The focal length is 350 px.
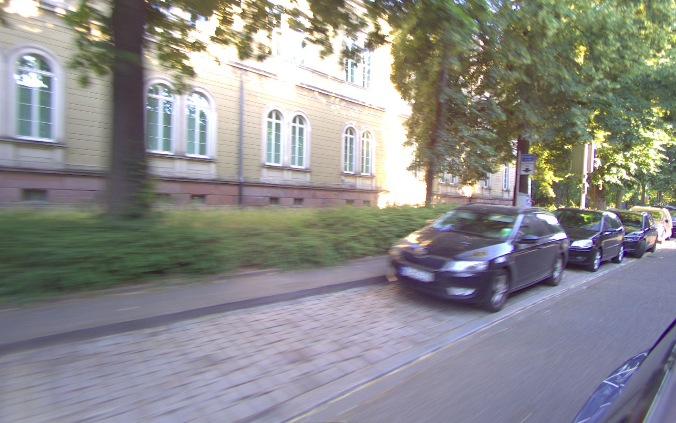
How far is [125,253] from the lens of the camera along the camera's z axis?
4444 mm

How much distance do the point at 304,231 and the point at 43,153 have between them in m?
12.8

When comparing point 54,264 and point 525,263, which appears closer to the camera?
point 54,264

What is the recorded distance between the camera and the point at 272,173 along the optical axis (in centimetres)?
2062

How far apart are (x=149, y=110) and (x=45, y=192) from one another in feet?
39.0

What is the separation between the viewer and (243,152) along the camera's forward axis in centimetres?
1937

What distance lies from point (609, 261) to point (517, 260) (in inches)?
271

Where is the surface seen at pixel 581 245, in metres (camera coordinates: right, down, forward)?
(5.84, 0.86, 8.24)

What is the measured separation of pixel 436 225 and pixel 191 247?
163 inches

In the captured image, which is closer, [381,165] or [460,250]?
[460,250]

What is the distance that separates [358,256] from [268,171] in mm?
14221

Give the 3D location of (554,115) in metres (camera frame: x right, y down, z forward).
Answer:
(7.39, -2.96, 11.71)

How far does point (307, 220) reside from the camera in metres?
7.81

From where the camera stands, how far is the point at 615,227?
8.80 metres

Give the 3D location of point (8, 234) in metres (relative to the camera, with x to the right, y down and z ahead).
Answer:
(-3.69, 0.30, 3.96)

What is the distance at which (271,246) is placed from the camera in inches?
250

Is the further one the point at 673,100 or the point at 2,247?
the point at 673,100

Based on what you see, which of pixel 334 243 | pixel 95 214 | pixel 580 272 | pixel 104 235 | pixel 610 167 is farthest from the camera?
pixel 610 167

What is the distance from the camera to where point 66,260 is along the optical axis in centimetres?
415

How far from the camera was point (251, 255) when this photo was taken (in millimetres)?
5941

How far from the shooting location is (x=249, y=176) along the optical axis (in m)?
19.6

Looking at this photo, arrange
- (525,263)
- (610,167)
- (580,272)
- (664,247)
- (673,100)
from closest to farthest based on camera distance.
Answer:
(525,263)
(580,272)
(673,100)
(664,247)
(610,167)

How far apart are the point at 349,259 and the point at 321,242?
0.68m
